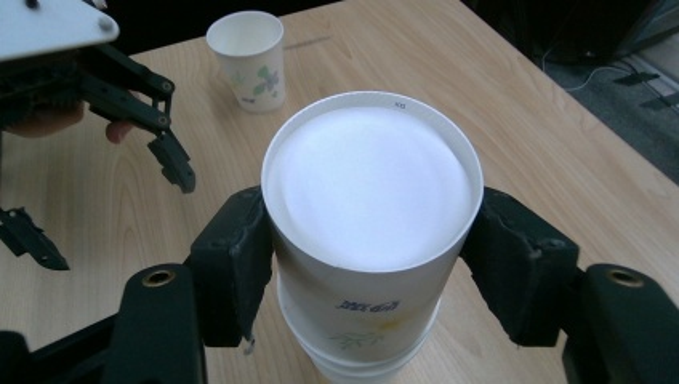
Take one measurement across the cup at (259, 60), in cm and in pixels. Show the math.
Real size ≈ 5.8 cm
Edge pixels: (220, 62), (283, 60)
Apparent size = sqrt((283 - 220)^2 + (62 - 60)^2) = 63 px
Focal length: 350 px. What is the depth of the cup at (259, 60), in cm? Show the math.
Distance = focal length * real size / apparent size = 350 * 5.8 / 63 = 32.2 cm
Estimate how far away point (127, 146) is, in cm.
36.0
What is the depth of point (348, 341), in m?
0.098
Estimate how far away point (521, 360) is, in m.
0.240
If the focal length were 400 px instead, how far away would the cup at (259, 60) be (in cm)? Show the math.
Distance = focal length * real size / apparent size = 400 * 5.8 / 63 = 36.8 cm
